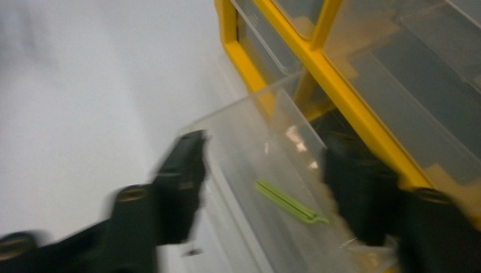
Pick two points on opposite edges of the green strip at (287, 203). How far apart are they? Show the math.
Physical size: about 5.6 cm
Edge pixels: (255, 183), (316, 221)
Size in pixels = sqrt((316 - 255)^2 + (221 - 183)^2) = 72 px
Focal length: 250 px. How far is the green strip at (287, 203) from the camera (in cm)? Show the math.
Distance = focal length * physical size / size in pixels = 250 * 5.6 / 72 = 19.4 cm
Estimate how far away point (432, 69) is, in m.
0.097
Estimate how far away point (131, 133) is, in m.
0.265
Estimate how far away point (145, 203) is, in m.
0.062
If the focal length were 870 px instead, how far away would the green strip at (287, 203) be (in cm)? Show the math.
Distance = focal length * physical size / size in pixels = 870 * 5.6 / 72 = 67.7 cm
